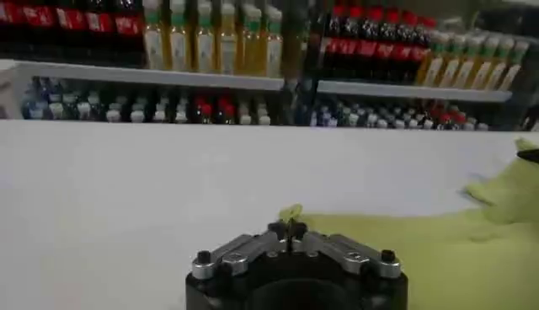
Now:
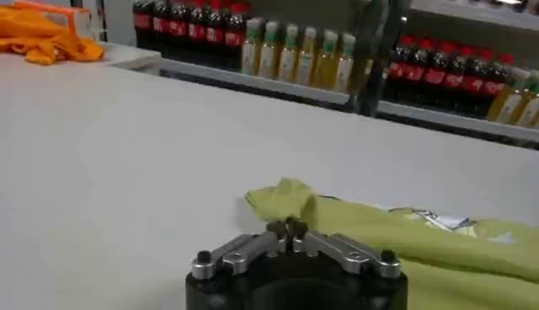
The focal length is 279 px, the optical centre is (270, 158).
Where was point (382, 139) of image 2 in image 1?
[366, 167]
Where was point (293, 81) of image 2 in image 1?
[217, 71]
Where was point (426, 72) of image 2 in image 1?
[359, 45]
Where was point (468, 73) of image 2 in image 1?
[397, 41]
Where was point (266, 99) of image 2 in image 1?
[202, 130]
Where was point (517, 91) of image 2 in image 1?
[438, 54]
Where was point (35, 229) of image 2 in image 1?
out of view
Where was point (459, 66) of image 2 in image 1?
[389, 35]
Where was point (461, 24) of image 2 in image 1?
out of view
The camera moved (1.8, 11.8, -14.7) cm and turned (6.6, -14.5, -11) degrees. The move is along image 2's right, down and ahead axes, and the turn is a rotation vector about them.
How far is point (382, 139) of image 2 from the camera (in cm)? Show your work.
Same point in image 1: (366, 167)
Lens distortion: small
With the camera's turn undone = (366, 167) rotated by (-6.6, 14.5, 11) degrees = (449, 231)
Disparity in y = 231 - 139 = 92 px
Pixels from centre = 231 - 158 = 73 px
Depth = (focal length * move down - pixels from centre * move ahead) / disparity = (279 * 11.8 - 73 * (-14.7)) / 92 = (3292.2 - (-1073.1)) / 92 = 4365.3 / 92 = 47.4 cm
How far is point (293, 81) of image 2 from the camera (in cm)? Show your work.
Same point in image 1: (217, 71)
Lens distortion: small
With the camera's turn undone = (217, 71) rotated by (-6.6, 14.5, 11) degrees = (302, 104)
Disparity in y = 104 - 81 = 23 px
Pixels from centre = 104 - 158 = -54 px
Depth = (focal length * move down - pixels from centre * move ahead) / disparity = (279 * 11.8 - (-54) * (-14.7)) / 23 = (3292.2 - 793.8) / 23 = 2498.4 / 23 = 108.6 cm
